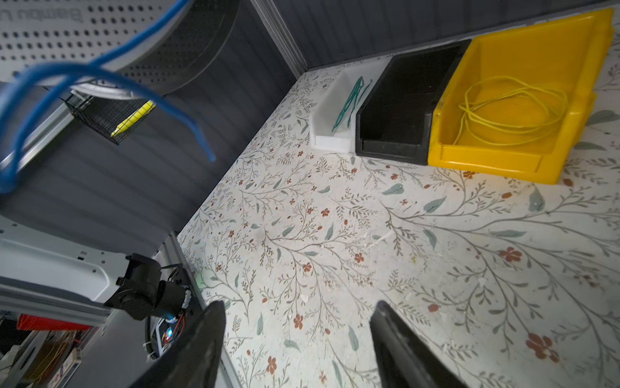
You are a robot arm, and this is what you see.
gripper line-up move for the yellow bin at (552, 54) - Right: 31.9 centimetres / up: 10.6 centimetres
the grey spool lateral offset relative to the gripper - Left: 12.0 centimetres
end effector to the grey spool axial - 6.6 centimetres
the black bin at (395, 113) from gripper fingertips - 42.6 centimetres
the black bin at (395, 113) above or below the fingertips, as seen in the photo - Above
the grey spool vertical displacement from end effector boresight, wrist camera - Up: 10.4 centimetres
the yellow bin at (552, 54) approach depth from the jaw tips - 24.6 centimetres
